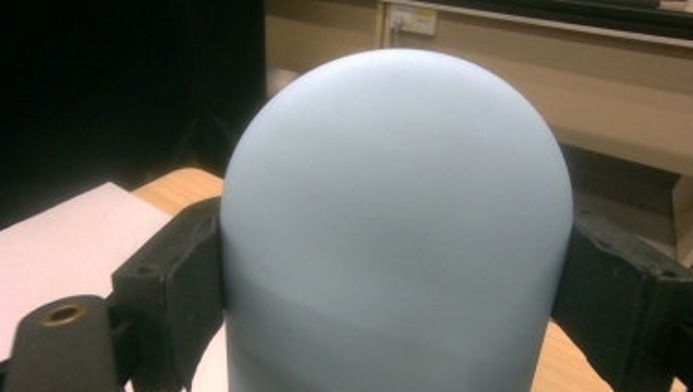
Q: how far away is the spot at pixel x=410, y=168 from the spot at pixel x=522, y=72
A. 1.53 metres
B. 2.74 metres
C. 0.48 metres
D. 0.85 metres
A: A.
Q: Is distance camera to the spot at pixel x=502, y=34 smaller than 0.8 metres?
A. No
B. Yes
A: A.
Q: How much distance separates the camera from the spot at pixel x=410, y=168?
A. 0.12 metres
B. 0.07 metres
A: B.
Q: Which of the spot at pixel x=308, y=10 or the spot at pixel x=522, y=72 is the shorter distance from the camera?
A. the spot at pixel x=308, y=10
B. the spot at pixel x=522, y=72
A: B.
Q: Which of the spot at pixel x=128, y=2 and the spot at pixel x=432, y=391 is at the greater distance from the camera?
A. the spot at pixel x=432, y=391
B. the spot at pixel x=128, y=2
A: B.
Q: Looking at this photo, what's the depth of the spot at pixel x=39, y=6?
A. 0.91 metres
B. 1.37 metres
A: A.
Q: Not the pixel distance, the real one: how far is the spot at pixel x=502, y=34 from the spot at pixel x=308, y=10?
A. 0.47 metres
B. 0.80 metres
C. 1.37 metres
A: B.
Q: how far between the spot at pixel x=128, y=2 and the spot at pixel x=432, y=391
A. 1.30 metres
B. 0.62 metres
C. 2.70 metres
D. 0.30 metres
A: A.
